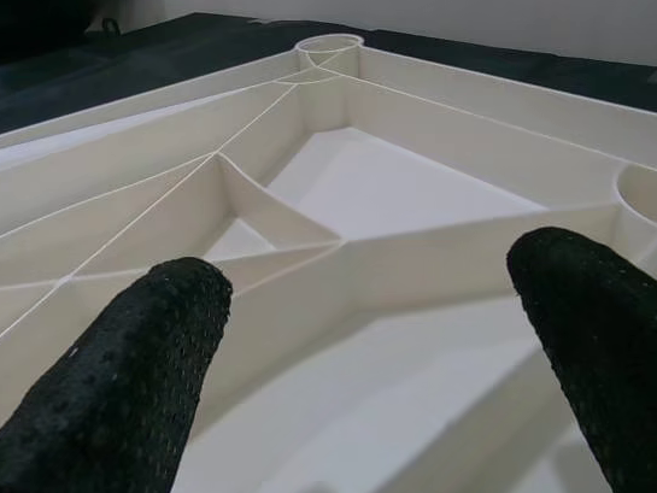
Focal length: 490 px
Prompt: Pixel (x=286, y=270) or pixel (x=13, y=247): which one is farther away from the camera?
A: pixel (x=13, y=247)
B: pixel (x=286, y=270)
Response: A

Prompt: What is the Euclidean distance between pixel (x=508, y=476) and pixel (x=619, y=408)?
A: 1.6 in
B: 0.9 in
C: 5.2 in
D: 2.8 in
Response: D

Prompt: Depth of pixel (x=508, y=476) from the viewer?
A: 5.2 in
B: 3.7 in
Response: A

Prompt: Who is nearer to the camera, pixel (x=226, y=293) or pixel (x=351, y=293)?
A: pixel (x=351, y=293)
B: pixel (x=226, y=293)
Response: B

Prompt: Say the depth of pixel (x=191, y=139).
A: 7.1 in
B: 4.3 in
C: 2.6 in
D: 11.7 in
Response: D

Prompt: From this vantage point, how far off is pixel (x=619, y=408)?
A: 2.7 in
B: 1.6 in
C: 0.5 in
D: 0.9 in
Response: A

